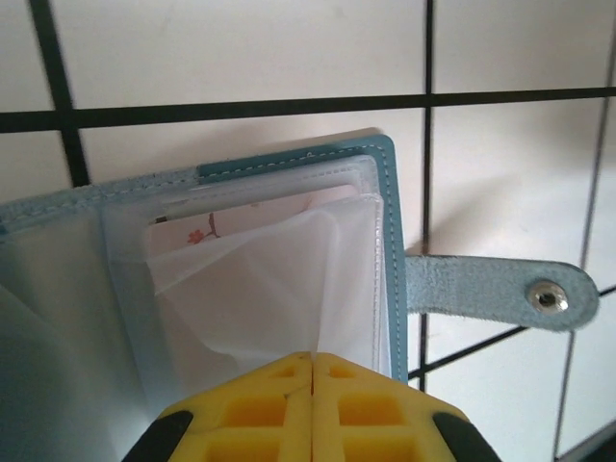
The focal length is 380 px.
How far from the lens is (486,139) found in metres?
0.135

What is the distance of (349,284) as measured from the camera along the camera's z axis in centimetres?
11.9

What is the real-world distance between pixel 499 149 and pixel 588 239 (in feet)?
0.271

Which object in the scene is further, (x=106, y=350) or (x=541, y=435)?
(x=541, y=435)

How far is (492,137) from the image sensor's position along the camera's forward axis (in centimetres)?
13.6

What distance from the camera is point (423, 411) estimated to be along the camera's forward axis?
64 mm

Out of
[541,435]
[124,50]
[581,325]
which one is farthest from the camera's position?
[541,435]

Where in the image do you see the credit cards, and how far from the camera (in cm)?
(269,214), 10.2 cm

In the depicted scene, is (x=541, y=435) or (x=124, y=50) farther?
(x=541, y=435)

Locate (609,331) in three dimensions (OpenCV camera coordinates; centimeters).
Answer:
(16.9, 5.5, 21.0)

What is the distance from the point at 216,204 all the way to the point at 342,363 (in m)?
0.049

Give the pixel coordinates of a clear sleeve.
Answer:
[289, 290]

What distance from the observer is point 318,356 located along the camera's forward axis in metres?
0.087

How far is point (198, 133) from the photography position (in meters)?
0.092

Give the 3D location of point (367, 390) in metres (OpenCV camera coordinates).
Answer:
(0.011, 0.029, 0.071)

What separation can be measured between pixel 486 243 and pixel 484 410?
0.271 ft

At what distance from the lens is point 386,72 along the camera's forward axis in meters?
0.111

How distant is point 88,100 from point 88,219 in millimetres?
26

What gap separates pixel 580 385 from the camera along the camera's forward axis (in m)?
0.210
